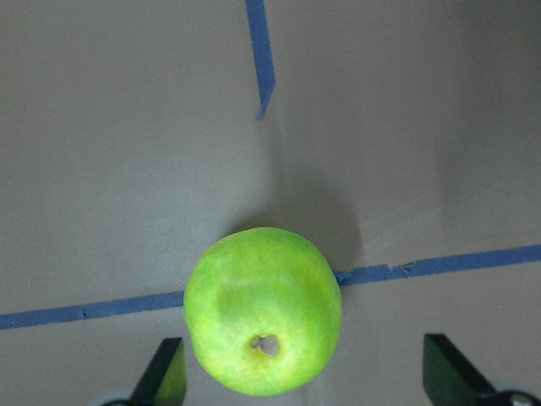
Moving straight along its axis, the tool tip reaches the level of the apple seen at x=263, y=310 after 9 millimetres.
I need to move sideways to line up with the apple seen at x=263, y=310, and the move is 16 millimetres to the left.
